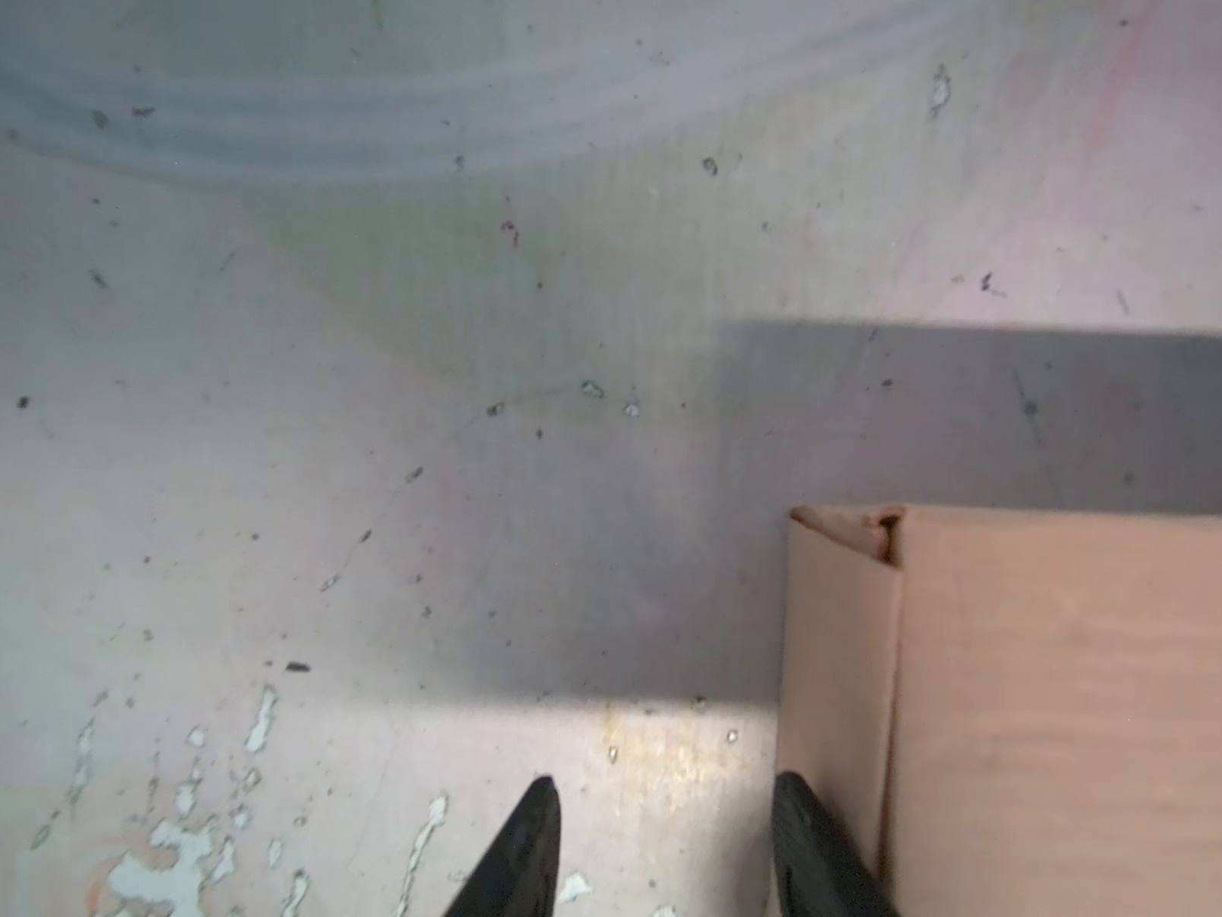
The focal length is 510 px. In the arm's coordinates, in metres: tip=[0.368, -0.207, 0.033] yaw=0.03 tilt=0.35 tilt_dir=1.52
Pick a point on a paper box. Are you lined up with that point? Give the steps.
Paper box: pixel (1097, 714)
Where the gripper would land: (654, 719)
Error right in the image ≈ 0.063 m
Error up in the image ≈ 0.024 m
Image right, in the arm's axes = (cos(yaw), sin(yaw)) = (cos(0.03), sin(0.03)) = (1.000, 0.030)
Image up, in the arm's axes = (-sin(yaw), cos(yaw)) = (-0.030, 1.000)
Move = error right × image right + error up × image up = 0.063 × (1.000, 0.030) + 0.024 × (-0.030, 1.000) = (0.062, 0.026) m
Goal = tip + move = (0.368, -0.207) + (0.062, 0.026) = (0.430, -0.181) m
Distance to move = √(0.062² + 0.026²) = 0.067 m
Lined up (within 0.02 m)? 0.067 ≥ 0.02, so no
